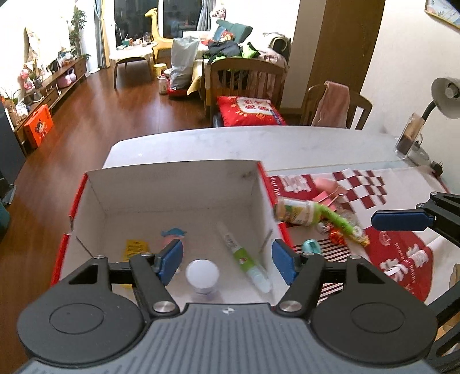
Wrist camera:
<question>Estimate how far the red-sided cardboard box @ 178,184 lies from the yellow card @ 134,247 in the physical scene.</question>
<answer>Around 12.1 cm, point to point.</answer>
<question>Which has the larger depth value, the red-sided cardboard box @ 178,184 or the white-capped jar @ 201,273?</question>
<answer>Farther: the red-sided cardboard box</answer>
<question>What's the white-capped jar @ 201,273's width?</question>
<answer>I'd estimate 3.9 cm.</answer>
